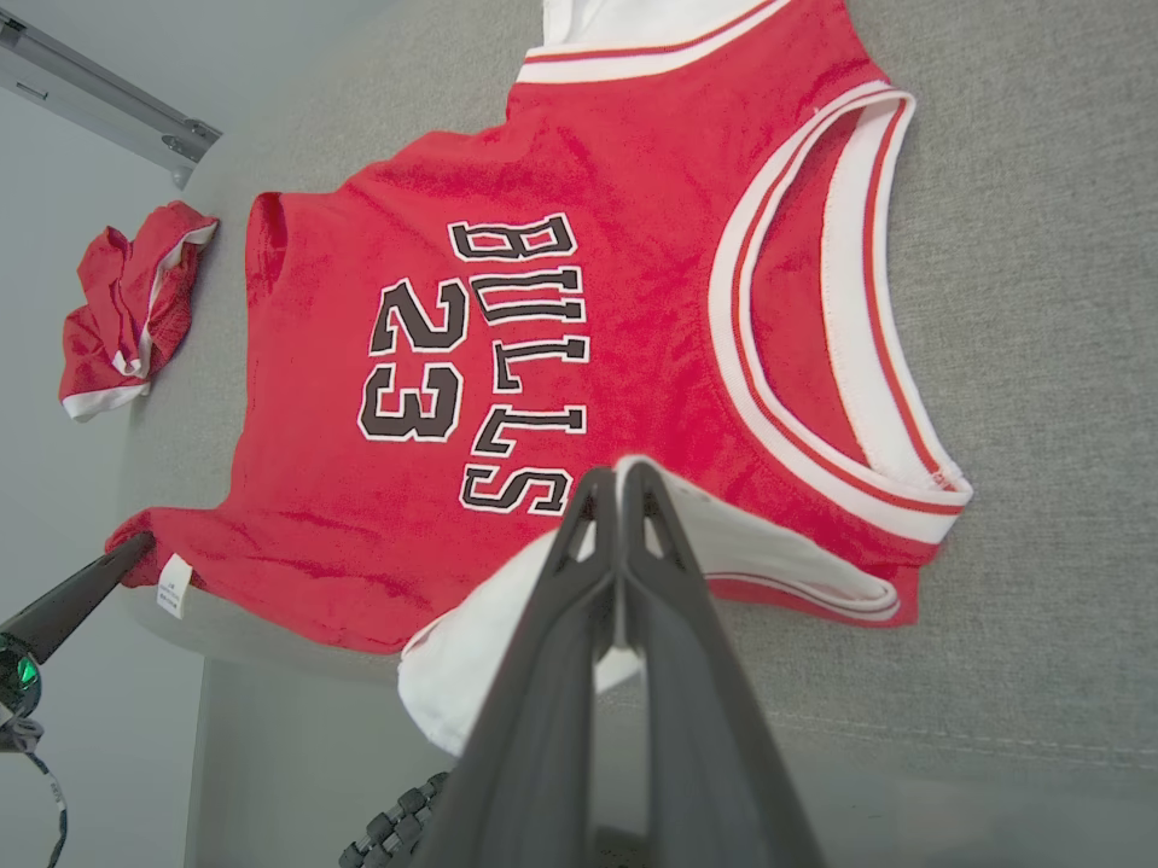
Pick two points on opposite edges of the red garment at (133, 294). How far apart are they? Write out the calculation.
Real size ≈ 18.6 cm
Endpoints: (102, 411), (157, 209)
Size in pixels = √((157 − 102)² + (411 − 209)²) = 209 px
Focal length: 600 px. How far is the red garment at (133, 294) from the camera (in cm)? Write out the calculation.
Depth = focal length × real size / size in pixels = 600 × 18.6 / 209 = 53.4 cm
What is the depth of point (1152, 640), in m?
0.18
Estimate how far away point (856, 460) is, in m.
0.21
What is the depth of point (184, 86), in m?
0.96
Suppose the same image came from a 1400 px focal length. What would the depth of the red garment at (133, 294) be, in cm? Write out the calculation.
Depth = focal length × real size / size in pixels = 1400 × 18.6 / 209 = 124.6 cm
